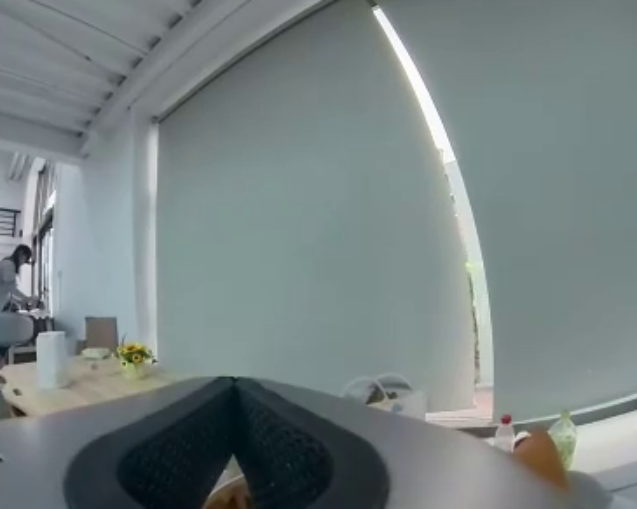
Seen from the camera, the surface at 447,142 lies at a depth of 0.98 metres.
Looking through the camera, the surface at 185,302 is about 1.48 metres away.
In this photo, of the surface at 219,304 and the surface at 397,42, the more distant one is the surface at 219,304.
